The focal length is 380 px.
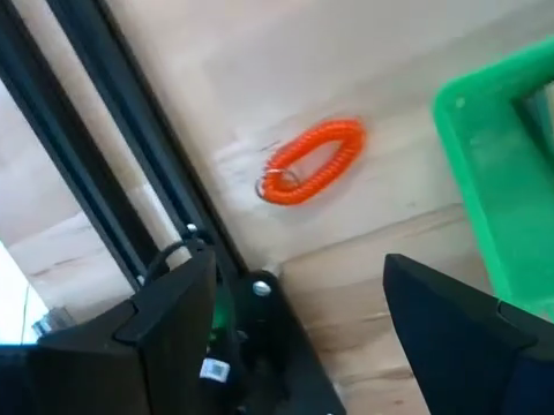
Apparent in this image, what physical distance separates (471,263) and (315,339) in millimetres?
111

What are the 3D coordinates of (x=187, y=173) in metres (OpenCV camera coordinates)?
(-0.053, -0.020, 0.219)

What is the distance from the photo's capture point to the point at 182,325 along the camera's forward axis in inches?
3.06

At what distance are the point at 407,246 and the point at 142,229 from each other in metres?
0.17

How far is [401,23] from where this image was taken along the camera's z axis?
0.17m

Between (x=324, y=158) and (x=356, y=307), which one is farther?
(x=356, y=307)

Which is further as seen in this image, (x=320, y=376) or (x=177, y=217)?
(x=320, y=376)

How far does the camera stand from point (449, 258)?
0.696 feet

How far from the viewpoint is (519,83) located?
6.29 inches

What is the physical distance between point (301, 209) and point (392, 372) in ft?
0.43

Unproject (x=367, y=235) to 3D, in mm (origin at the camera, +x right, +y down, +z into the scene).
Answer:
(52, 16, 218)

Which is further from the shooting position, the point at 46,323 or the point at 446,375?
the point at 46,323

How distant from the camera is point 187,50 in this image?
201mm

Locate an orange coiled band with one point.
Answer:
[311,163]

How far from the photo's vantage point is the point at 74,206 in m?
0.26

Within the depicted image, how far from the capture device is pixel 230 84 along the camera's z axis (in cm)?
20.3

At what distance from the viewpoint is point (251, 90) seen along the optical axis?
0.20m

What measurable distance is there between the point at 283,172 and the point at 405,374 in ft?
0.52
